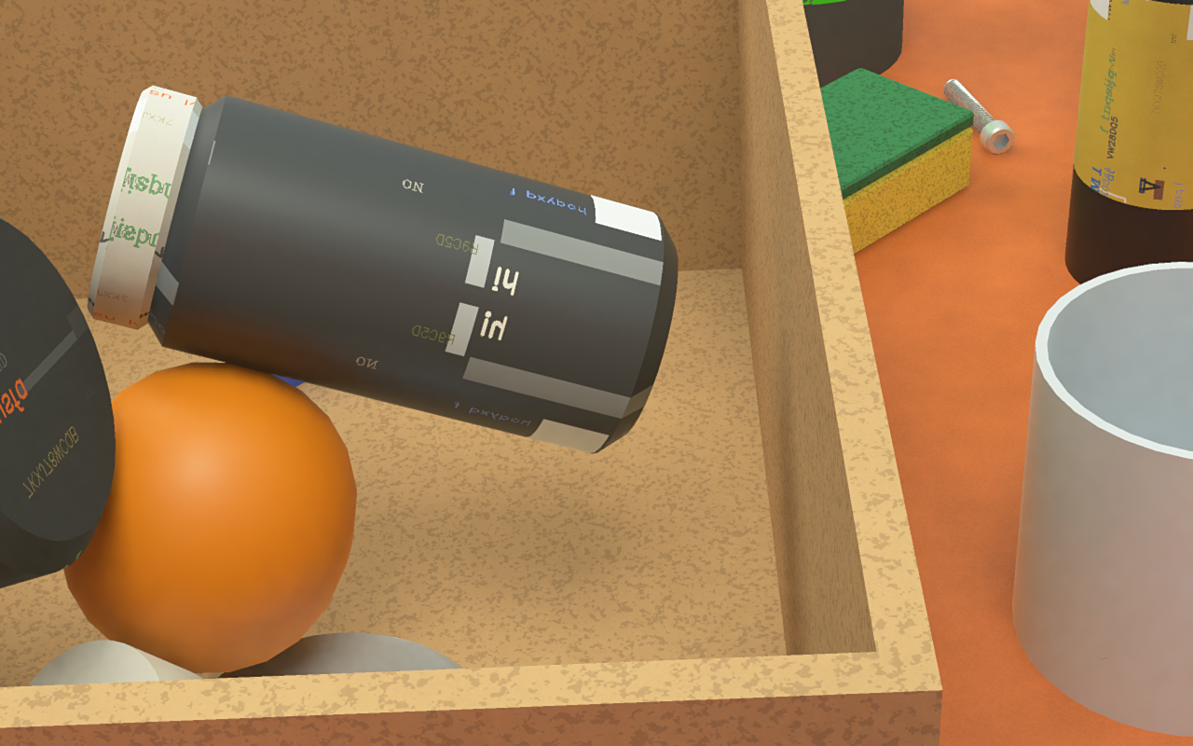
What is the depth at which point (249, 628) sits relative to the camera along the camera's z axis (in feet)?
1.600

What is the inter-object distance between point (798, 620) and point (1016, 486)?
5.66 inches

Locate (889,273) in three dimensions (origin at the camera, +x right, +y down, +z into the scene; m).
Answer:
(0.107, -0.036, 0.729)

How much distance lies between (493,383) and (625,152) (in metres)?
0.223

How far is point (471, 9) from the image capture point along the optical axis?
673mm

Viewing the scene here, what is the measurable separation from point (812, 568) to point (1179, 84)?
0.279m

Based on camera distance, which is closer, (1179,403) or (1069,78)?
(1179,403)

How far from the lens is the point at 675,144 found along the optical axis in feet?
2.303

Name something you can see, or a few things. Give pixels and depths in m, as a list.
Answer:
- bolt [983, 122]: 0.799 m

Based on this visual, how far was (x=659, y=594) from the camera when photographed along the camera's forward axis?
1.930ft

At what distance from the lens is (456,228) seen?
49.1cm

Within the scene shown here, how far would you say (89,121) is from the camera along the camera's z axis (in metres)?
0.696

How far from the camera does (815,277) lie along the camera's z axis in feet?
1.364

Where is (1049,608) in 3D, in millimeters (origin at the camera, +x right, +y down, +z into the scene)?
(123, 64, 543)

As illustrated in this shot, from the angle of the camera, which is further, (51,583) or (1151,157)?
(1151,157)

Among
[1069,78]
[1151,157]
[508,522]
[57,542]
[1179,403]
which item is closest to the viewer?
[57,542]

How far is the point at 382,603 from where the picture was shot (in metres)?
0.591

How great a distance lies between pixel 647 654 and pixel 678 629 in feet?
0.043
